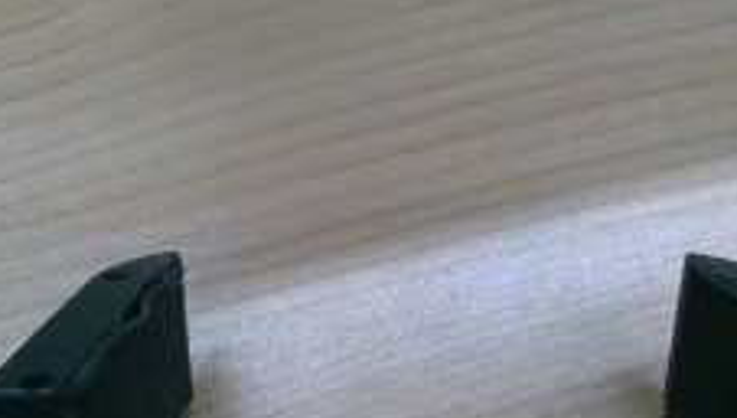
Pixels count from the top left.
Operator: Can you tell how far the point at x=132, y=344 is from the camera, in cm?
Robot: Approximately 7 centimetres.
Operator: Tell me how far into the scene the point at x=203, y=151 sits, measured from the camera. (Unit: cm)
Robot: The point at x=203, y=151 sits about 13 centimetres away.
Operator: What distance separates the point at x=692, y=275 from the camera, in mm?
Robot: 85 millimetres, roughly.
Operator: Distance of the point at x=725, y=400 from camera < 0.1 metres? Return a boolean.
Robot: true
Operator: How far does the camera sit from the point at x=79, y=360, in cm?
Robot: Estimated at 7 centimetres.
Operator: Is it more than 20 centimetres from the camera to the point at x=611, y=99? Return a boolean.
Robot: false
